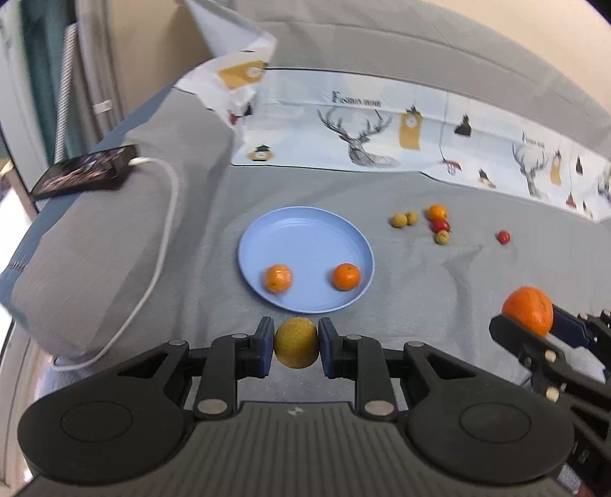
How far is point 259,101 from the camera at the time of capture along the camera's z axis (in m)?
0.632

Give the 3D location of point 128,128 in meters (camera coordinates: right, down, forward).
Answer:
(-0.266, -0.197, 0.354)

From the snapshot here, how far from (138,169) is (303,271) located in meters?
0.268

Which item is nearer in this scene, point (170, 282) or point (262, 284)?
point (170, 282)

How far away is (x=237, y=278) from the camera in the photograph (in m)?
0.397

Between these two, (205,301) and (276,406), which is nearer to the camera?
(276,406)

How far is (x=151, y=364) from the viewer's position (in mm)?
78

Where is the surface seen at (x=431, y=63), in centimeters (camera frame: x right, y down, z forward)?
(34.3, -49.2, 54.9)

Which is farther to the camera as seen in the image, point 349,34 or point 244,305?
point 349,34

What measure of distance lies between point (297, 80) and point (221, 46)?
0.206m

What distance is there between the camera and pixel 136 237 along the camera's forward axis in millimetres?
257

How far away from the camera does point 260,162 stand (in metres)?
0.603

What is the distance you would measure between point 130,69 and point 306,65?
0.650 metres

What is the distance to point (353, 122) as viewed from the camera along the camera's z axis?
67.2cm

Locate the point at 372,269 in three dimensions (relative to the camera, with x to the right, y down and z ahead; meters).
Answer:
(0.108, 0.022, 0.404)

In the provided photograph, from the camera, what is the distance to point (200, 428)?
51 mm

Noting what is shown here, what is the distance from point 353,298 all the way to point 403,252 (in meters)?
0.150

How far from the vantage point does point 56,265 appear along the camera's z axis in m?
0.186

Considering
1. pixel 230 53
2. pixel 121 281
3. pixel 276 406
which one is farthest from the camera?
pixel 230 53

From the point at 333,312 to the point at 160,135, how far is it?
1.152ft

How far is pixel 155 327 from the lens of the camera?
0.262 m

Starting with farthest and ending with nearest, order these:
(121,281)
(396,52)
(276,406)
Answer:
(396,52), (121,281), (276,406)

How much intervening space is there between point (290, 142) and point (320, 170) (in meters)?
0.136
